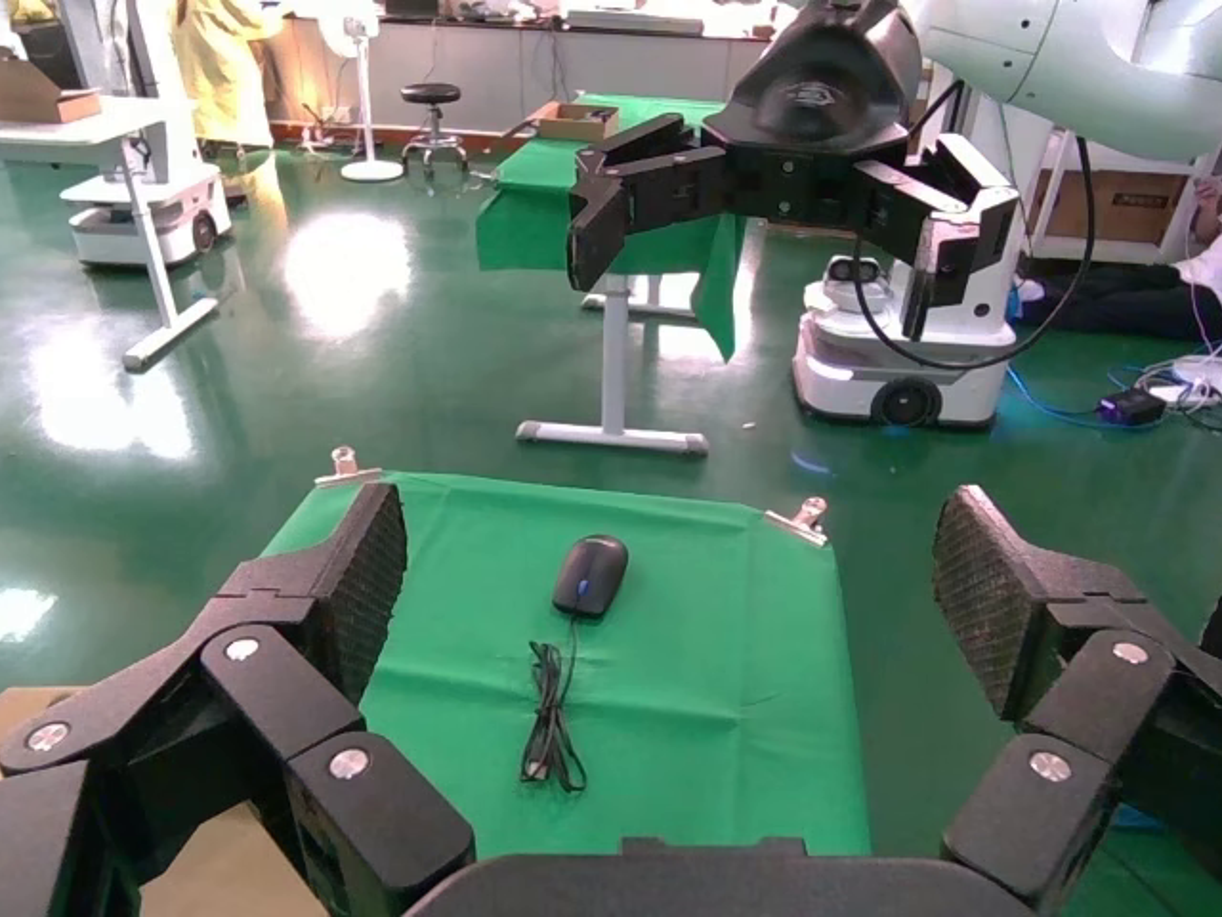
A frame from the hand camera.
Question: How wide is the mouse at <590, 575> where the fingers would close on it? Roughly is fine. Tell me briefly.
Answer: Around 59 millimeters across.

